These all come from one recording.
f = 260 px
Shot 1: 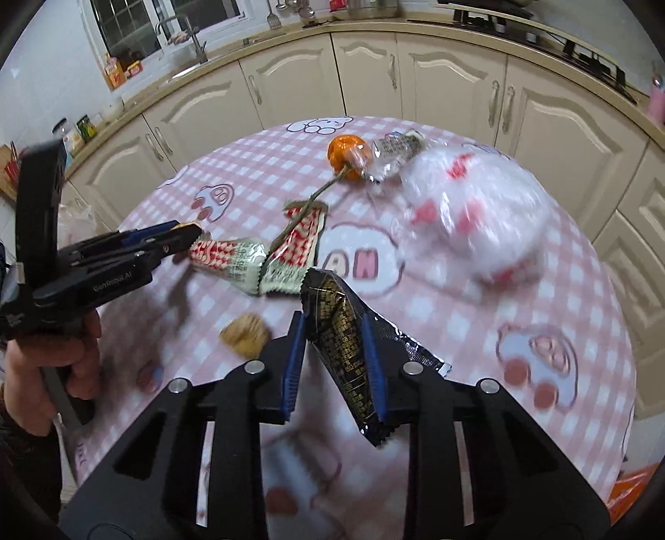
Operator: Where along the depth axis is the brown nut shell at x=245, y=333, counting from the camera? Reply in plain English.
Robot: The scene depth at the brown nut shell at x=245, y=333 is 5.2 inches.
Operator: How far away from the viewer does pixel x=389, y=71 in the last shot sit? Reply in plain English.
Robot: In camera coordinates, pixel x=389, y=71 in the last shot has a depth of 29.5 inches.
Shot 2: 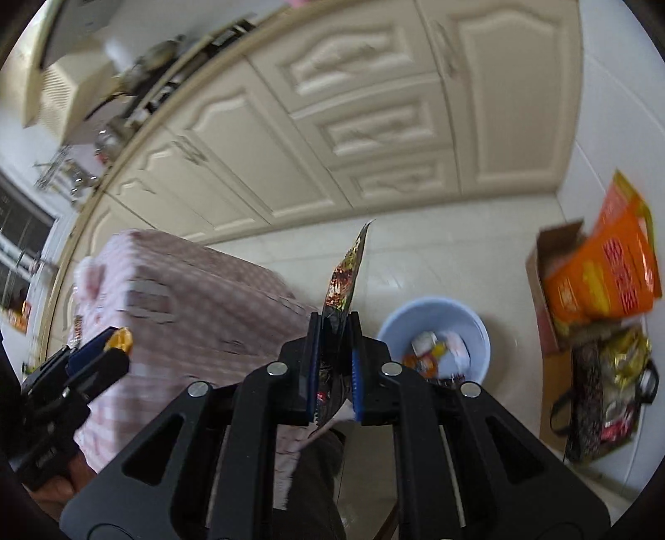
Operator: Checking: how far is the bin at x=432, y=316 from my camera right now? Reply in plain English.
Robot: The bin at x=432, y=316 appears at a camera distance of 23.1 inches.
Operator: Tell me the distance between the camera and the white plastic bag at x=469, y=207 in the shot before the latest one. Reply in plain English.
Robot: Looking through the camera, the white plastic bag at x=469, y=207 in the shot before the latest one is about 4.9 inches away.
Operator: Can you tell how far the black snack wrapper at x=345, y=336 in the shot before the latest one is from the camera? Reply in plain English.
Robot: The image puts the black snack wrapper at x=345, y=336 in the shot before the latest one at a depth of 4.4 inches.
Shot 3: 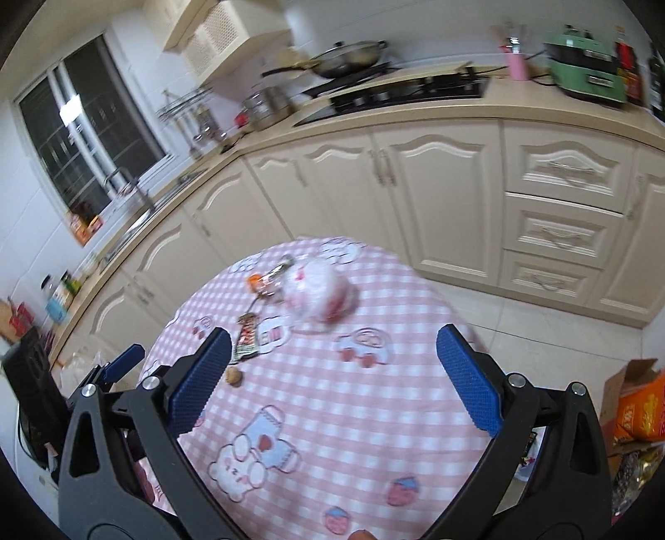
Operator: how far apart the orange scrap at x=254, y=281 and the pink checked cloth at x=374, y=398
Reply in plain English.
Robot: The orange scrap at x=254, y=281 and the pink checked cloth at x=374, y=398 are 9.7 inches apart.
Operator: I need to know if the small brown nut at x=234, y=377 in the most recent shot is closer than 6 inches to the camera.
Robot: nope
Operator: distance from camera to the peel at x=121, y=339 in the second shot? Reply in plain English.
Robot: The camera sees the peel at x=121, y=339 in the second shot at a depth of 4.7 inches.
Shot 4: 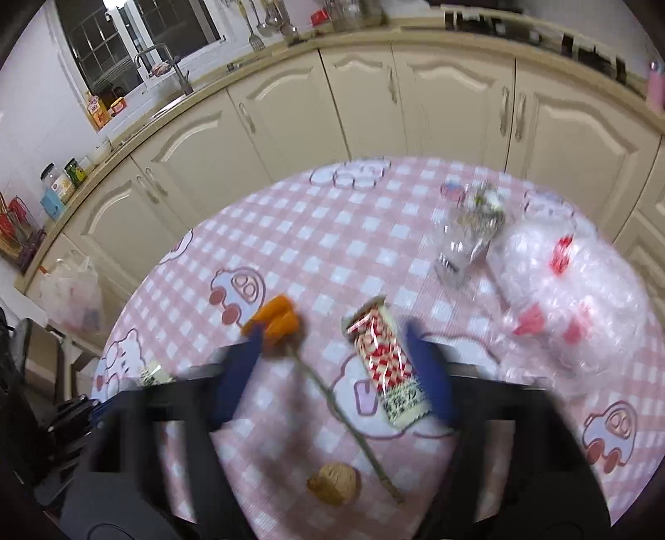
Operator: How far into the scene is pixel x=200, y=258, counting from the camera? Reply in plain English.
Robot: The depth of pixel x=200, y=258 is 9.1 inches.
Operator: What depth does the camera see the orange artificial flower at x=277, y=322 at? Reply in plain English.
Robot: The distance from the camera to the orange artificial flower at x=277, y=322 is 5.3 inches.
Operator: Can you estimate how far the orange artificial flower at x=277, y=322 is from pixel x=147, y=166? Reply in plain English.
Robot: The distance separating pixel x=147, y=166 and the orange artificial flower at x=277, y=322 is roughly 37.0 inches.
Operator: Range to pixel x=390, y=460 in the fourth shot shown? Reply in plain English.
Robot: The distance between the camera and pixel x=390, y=460 in the fourth shot shown comes out to 3.9 inches.
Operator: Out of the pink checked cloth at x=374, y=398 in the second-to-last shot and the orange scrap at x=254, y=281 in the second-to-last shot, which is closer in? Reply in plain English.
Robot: Of the orange scrap at x=254, y=281 in the second-to-last shot and the pink checked cloth at x=374, y=398 in the second-to-last shot, the one nearer the lens is the pink checked cloth.
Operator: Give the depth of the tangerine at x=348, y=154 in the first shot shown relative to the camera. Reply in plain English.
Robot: The scene depth at the tangerine at x=348, y=154 in the first shot shown is 7.0 inches.
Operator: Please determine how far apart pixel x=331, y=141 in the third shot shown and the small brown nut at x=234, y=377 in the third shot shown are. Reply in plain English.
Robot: Pixel x=331, y=141 in the third shot shown and the small brown nut at x=234, y=377 in the third shot shown are 32.1 inches apart.
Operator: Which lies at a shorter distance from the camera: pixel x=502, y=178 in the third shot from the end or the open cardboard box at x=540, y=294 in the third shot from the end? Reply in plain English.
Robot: Between the open cardboard box at x=540, y=294 in the third shot from the end and pixel x=502, y=178 in the third shot from the end, the nearer to the camera turns out to be the open cardboard box at x=540, y=294 in the third shot from the end.
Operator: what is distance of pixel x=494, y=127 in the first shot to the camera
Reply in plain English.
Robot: The range from the camera to pixel x=494, y=127 in the first shot is 21.9 inches.
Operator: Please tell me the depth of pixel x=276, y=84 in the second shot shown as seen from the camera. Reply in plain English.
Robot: Seen from the camera, pixel x=276, y=84 in the second shot shown lies at a depth of 20.7 inches.
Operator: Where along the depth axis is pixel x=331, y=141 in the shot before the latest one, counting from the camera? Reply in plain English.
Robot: The estimated depth of pixel x=331, y=141 in the shot before the latest one from the camera is 33.8 inches.
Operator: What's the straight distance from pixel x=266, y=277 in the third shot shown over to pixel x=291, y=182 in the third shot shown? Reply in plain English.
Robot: The vector from pixel x=266, y=277 in the third shot shown to pixel x=291, y=182 in the third shot shown has a length of 35.5 inches.
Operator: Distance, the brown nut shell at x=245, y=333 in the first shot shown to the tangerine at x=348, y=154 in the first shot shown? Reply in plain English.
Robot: The Euclidean distance from the brown nut shell at x=245, y=333 in the first shot shown to the tangerine at x=348, y=154 in the first shot shown measures 5.5 inches.
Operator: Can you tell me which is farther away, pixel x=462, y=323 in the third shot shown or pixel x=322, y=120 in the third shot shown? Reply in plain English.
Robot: Of the pair pixel x=462, y=323 in the third shot shown and pixel x=322, y=120 in the third shot shown, the one farther out is pixel x=322, y=120 in the third shot shown.
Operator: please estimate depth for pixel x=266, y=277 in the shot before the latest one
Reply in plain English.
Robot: Along the camera's viewing axis, pixel x=266, y=277 in the shot before the latest one is 14.8 inches out.
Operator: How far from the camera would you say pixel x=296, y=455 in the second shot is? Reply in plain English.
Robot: As far as I can tell, pixel x=296, y=455 in the second shot is 9.9 inches from the camera.
